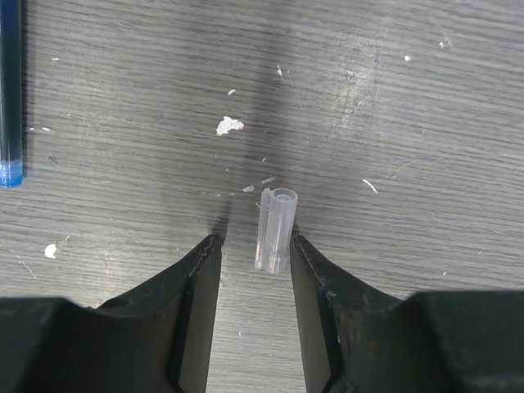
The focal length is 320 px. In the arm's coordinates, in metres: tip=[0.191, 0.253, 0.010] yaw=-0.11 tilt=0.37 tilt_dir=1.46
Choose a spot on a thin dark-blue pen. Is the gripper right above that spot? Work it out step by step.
Thin dark-blue pen: pixel (11, 167)
Spot straight below the gripper: (252, 237)
Error right in the picture ≈ -0.092 m
Error up in the picture ≈ 0.040 m
Picture right, in the arm's axes = (cos(yaw), sin(yaw)) = (cos(-0.11), sin(-0.11)) = (0.994, -0.110)
Picture up, in the arm's axes = (-sin(yaw), cos(yaw)) = (0.110, 0.994)
Move = error right × picture right + error up × picture up = -0.092 × (0.994, -0.110) + 0.040 × (0.110, 0.994) = (-0.087, 0.050) m
Goal = tip + move = (0.191, 0.253) + (-0.087, 0.050) = (0.104, 0.303) m
Length of the move = √((-0.087)² + 0.050²) = 0.100 m
Lined up (within 0.02 m)? 0.100 ≥ 0.02, so no
